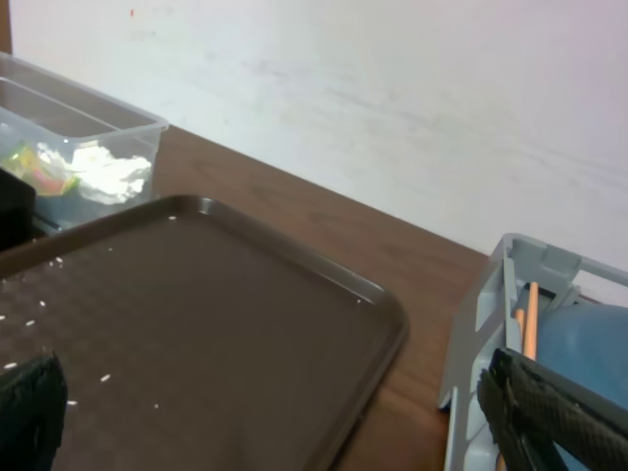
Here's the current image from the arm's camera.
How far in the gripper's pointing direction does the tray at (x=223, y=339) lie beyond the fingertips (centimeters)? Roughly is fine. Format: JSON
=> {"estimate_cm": 20}
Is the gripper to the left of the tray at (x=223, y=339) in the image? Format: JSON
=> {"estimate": false}
